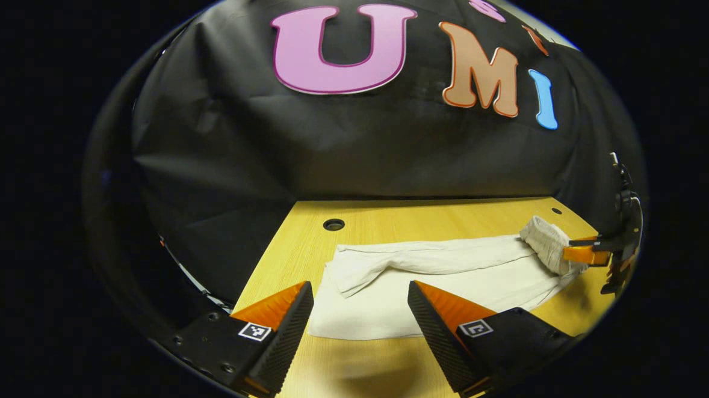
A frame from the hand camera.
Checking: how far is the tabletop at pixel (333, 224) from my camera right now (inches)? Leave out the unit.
18.9
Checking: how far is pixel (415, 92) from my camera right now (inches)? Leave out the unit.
14.0
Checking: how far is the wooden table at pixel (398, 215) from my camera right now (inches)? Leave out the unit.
20.2
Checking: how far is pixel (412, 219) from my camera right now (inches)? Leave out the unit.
19.3
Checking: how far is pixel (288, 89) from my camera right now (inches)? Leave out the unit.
13.2
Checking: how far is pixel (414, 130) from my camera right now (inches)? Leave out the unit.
16.4
